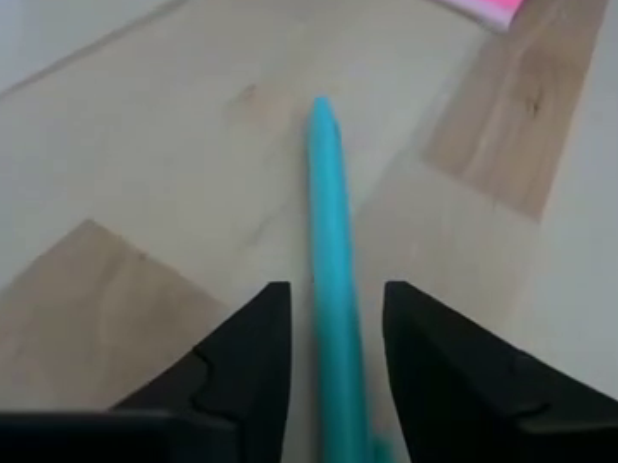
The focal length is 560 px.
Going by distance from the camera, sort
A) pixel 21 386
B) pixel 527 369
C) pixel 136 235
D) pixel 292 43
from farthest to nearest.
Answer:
pixel 292 43
pixel 136 235
pixel 21 386
pixel 527 369

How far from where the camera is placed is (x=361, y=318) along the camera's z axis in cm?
12.2

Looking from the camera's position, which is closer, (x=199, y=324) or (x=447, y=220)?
(x=199, y=324)

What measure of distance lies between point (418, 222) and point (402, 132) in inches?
1.18

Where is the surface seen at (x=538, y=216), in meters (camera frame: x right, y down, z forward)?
(0.061, -0.004, 0.149)

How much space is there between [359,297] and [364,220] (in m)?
0.021

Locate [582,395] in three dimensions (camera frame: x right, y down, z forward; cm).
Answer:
(3.1, 1.9, 6.5)

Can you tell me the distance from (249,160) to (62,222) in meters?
0.046

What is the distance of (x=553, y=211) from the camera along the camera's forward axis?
152mm

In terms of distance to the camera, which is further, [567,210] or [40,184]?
[567,210]

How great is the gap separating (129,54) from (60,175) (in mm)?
44

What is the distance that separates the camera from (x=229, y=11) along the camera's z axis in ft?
0.550

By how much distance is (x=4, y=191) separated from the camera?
118 mm

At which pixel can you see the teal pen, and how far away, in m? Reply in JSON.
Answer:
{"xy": [339, 330], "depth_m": 0.114}

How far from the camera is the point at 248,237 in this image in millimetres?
126

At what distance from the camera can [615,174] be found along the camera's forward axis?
16.6 centimetres

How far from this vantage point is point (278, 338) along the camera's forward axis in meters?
0.084

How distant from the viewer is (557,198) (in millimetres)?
155
